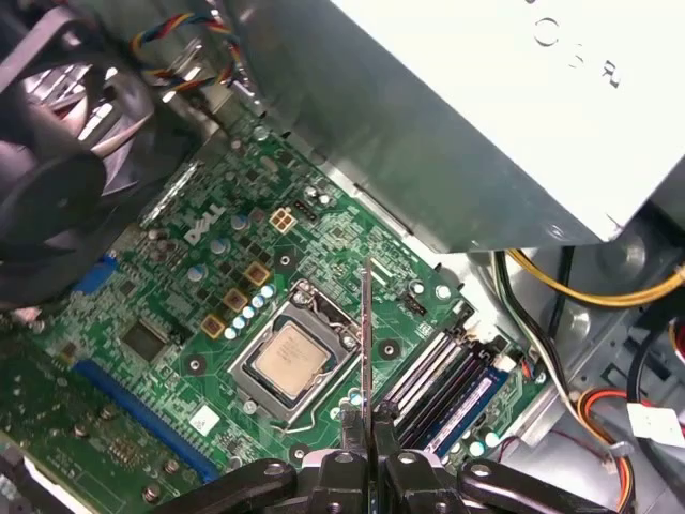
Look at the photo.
Need the closer of the surface at x=443, y=283 and the surface at x=142, y=23 to the camera.
surface at x=142, y=23
What is the depth value of the surface at x=96, y=318, in centimeters?
23.0
Camera distance of the surface at x=23, y=213, in centimeters?
12.2
In the actual world, the surface at x=23, y=213 is how far from the surface at x=443, y=283, in centimeters?
19.0
What's the z-distance of the surface at x=89, y=399 from the camera, in centimeters?
20.5
checking depth order, the surface at x=287, y=108 or the surface at x=437, y=469 nearer the camera?
surface at x=437, y=469
